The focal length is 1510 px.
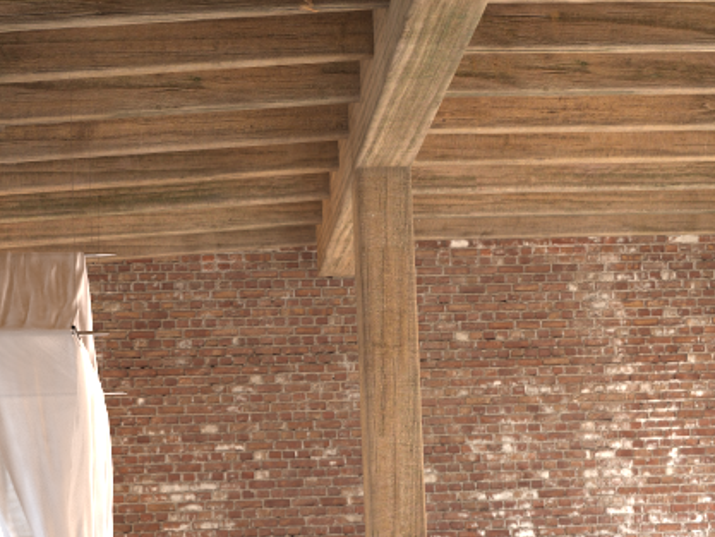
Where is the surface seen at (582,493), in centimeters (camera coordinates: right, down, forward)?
(158, 156, 1051)

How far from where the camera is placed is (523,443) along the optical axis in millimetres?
10554

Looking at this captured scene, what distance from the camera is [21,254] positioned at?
7.75m

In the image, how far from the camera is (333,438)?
10.4 meters

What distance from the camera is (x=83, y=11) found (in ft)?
21.5

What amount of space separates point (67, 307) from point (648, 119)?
11.3 ft

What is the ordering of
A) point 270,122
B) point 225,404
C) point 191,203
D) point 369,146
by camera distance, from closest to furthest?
point 369,146 → point 270,122 → point 191,203 → point 225,404

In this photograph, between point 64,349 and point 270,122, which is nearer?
point 64,349

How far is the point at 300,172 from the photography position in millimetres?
8985

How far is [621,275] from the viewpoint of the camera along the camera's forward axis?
1090cm

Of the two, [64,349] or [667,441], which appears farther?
[667,441]

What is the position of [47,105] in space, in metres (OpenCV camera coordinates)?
(-1.54, -0.79, 7.65)

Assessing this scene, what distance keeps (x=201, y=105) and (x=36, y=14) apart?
1360 millimetres

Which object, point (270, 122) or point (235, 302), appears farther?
point (235, 302)

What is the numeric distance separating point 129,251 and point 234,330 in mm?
897

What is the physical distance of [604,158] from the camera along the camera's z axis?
9146mm

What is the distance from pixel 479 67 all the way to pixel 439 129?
62cm

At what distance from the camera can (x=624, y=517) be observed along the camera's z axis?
34.5 feet

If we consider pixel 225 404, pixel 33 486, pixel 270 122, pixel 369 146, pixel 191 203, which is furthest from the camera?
pixel 225 404

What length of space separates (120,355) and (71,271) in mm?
2831

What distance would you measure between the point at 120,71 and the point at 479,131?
2239 millimetres

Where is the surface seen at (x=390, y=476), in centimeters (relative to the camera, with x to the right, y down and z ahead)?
(17, 107, 776)

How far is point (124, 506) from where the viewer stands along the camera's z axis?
1016 cm
